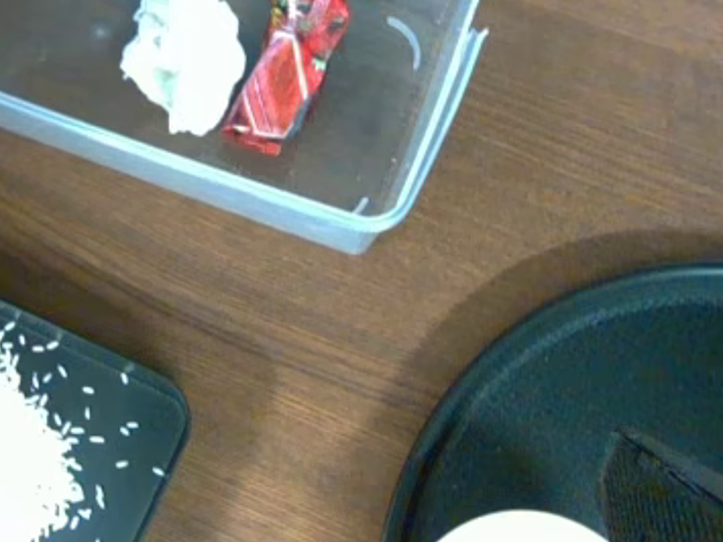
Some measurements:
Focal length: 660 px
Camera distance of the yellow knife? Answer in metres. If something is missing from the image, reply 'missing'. missing
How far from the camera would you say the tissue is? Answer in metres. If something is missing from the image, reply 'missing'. around 0.357 m
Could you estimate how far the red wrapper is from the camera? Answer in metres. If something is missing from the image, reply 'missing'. around 0.363 m
